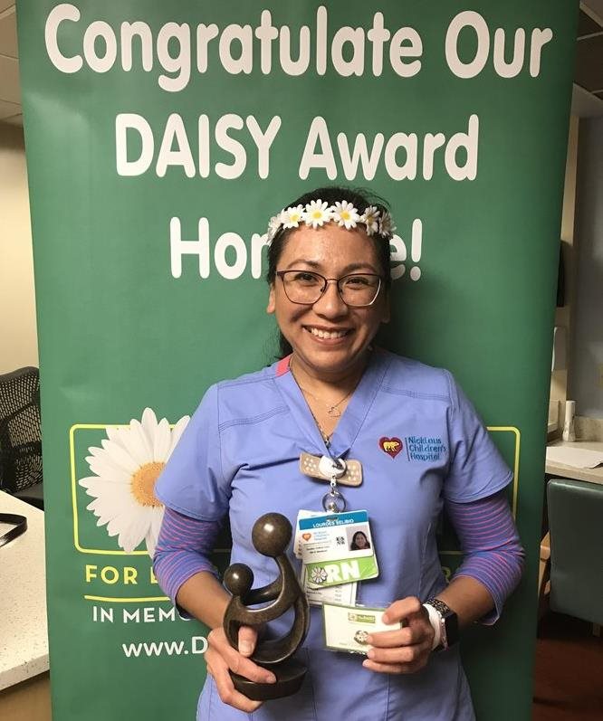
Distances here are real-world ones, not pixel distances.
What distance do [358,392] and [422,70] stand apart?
633 millimetres

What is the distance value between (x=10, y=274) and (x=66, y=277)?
3527mm

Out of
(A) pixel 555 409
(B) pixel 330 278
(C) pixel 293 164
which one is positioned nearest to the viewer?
(B) pixel 330 278

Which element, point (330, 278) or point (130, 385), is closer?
point (330, 278)

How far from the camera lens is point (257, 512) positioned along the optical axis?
3.33 ft

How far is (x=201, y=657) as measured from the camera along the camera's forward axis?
51.7 inches

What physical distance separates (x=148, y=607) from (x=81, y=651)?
0.54ft

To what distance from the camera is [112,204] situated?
120cm

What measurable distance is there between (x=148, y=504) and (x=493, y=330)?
0.79 metres

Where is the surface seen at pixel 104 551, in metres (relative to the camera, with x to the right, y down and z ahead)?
(-0.41, 0.40, 1.28)

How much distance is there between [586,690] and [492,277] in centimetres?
243

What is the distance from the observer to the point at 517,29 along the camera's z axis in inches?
45.3

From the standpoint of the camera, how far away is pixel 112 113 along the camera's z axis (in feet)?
3.83

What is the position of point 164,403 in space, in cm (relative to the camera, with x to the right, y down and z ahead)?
(-28, 9, 125)

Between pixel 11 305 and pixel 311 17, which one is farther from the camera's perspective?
pixel 11 305

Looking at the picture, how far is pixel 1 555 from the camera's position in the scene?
1.67 m

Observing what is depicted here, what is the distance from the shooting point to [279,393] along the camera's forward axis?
1.11m

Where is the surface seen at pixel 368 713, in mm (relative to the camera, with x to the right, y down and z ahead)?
(112, 596, 1035)

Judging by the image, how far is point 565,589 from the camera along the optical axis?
2.53 meters

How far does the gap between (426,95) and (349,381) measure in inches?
22.6

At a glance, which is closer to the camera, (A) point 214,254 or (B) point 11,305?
(A) point 214,254

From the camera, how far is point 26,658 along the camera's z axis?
125cm

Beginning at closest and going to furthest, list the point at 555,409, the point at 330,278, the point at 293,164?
the point at 330,278, the point at 293,164, the point at 555,409
